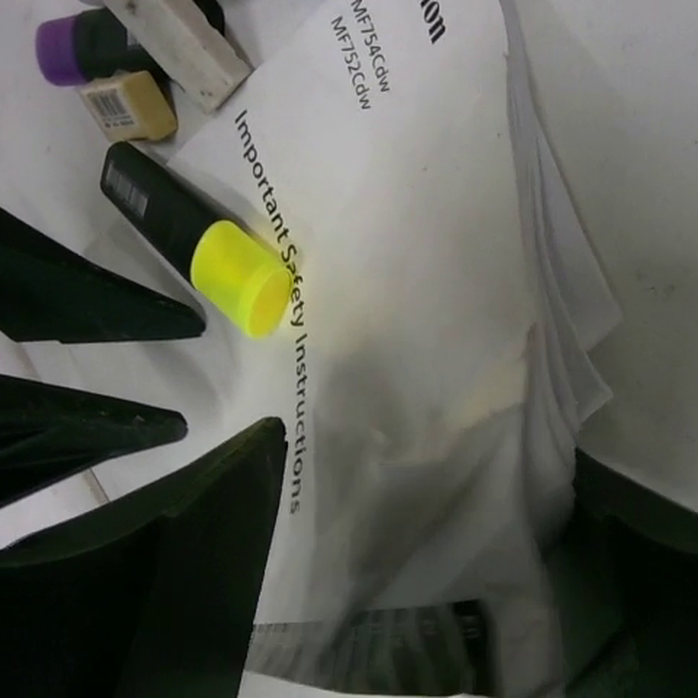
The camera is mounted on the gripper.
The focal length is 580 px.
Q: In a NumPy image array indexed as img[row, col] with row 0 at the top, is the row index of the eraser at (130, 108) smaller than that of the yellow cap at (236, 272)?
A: yes
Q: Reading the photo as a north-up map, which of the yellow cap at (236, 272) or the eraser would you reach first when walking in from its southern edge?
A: the yellow cap
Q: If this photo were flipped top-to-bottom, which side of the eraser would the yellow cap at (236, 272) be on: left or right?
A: right
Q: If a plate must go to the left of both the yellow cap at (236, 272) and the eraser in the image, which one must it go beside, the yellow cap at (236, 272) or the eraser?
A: the eraser
